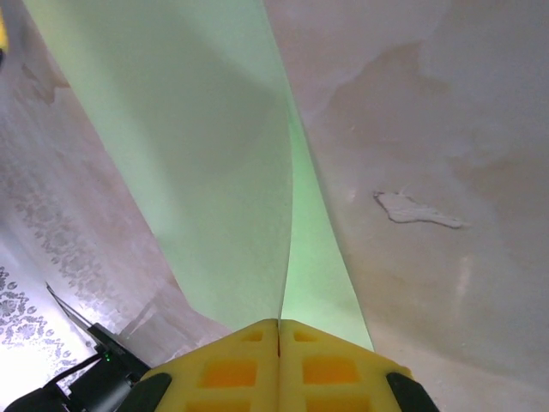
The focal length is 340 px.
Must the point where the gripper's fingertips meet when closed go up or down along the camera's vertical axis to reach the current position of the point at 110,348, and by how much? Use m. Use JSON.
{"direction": "down", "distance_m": 0.149}

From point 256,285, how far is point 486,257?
0.079m

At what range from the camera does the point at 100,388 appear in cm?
40.1

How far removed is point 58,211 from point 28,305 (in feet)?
1.634

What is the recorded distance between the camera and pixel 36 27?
12.7 centimetres

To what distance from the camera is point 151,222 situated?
0.156 m

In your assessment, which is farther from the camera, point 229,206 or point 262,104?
point 229,206

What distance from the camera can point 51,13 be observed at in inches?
4.54

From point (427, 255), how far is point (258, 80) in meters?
0.053

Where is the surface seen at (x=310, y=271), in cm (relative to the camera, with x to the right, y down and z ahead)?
(1.1, 1.8, 9.9)

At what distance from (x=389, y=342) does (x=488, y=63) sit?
73 millimetres

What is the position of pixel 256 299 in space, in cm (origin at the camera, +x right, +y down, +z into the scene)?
(-0.7, 3.5, 12.9)

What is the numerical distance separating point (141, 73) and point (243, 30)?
0.150 ft

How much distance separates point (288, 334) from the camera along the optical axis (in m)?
0.080

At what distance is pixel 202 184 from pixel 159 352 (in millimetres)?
242

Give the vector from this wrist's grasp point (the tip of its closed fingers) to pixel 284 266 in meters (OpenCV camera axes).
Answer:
(0.002, -0.017, 0.013)

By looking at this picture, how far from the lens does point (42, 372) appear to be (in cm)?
65.0

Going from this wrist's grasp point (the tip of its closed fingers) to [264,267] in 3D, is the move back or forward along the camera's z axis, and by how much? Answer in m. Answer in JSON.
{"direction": "forward", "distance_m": 0.021}

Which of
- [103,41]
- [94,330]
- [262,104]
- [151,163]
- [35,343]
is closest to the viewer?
[262,104]

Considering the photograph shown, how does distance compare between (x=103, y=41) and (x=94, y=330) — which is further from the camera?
(x=94, y=330)

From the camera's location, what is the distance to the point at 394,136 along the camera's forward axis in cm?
6.2

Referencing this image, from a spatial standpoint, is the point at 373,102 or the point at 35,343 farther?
the point at 35,343

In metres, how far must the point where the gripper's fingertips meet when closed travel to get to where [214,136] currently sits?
0.058

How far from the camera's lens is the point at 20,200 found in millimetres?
345

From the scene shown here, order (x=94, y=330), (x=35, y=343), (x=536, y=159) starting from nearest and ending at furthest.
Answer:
(x=536, y=159), (x=94, y=330), (x=35, y=343)

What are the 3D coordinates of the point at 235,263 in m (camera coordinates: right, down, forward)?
(-0.014, 0.020, 0.125)

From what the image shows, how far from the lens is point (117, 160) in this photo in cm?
14.4
